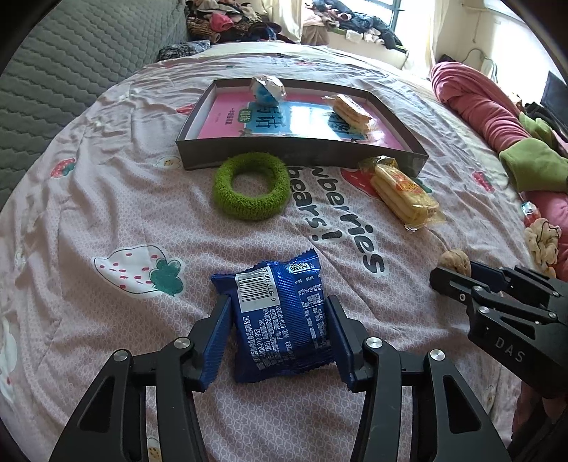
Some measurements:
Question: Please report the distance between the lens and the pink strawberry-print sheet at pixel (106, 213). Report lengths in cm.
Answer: It's 16.3 cm away.

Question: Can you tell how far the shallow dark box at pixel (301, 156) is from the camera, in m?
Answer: It's about 0.221 m away.

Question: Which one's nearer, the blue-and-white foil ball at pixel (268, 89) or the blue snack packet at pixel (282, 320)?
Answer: It looks like the blue snack packet is nearer.

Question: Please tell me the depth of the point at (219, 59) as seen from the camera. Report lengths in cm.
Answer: Its depth is about 51.4 cm.

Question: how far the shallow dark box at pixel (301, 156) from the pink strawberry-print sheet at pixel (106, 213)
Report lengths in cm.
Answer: approx 21.1 cm

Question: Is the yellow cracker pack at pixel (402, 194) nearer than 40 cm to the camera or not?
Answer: Yep.

